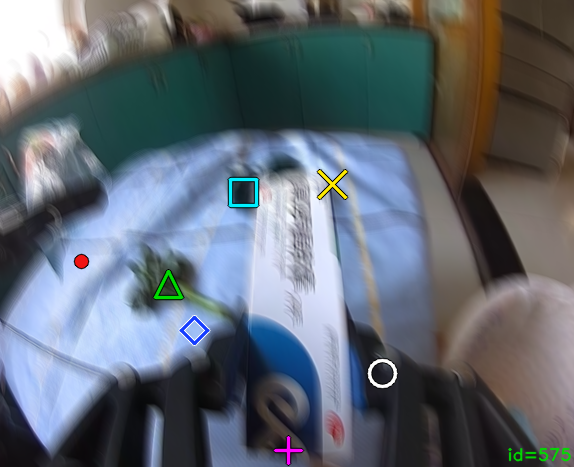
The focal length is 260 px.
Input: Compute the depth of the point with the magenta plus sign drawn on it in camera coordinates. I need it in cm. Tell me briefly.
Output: Its depth is about 6.9cm.
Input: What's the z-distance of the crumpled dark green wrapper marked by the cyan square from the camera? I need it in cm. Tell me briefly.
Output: Looks like 25.2cm.
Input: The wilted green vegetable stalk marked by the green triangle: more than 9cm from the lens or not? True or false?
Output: True
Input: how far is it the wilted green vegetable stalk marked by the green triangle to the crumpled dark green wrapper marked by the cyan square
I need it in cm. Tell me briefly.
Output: It's about 11.4cm.
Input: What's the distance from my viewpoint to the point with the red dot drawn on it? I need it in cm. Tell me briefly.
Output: I'd say 27.2cm.
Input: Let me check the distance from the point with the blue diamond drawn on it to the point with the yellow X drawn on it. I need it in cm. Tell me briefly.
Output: It comes to 22.1cm.
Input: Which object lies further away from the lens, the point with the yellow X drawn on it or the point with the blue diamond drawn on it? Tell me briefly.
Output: That would be the point with the yellow X drawn on it.
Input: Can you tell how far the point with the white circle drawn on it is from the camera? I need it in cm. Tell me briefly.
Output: The point with the white circle drawn on it sits about 7.0cm away.
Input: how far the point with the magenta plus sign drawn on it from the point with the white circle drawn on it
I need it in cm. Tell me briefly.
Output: Best guess: 4.5cm.
